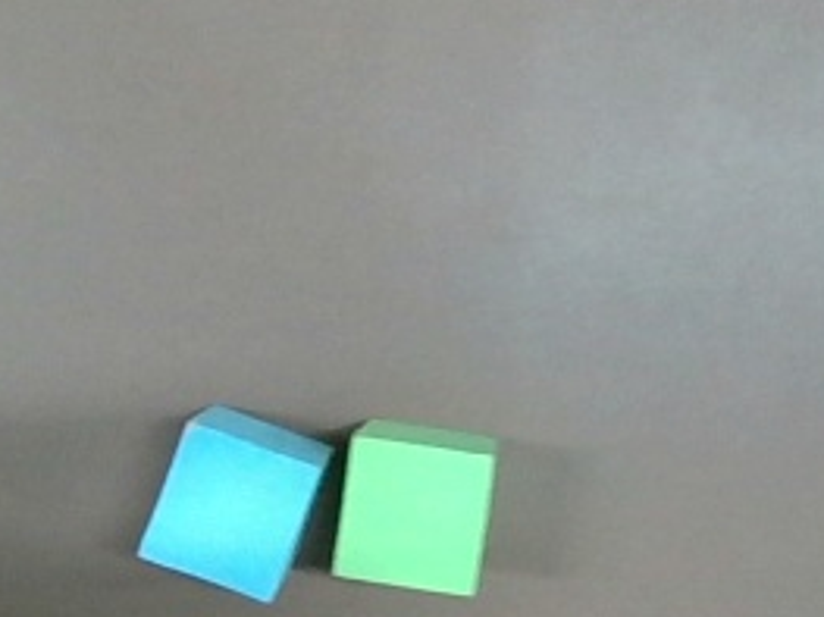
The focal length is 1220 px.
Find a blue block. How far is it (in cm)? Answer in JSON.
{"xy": [236, 502], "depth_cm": 50.3}
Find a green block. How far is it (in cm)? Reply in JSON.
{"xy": [424, 483], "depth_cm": 50.5}
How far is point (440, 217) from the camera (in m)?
0.562
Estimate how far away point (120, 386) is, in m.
0.558
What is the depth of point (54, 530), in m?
0.560
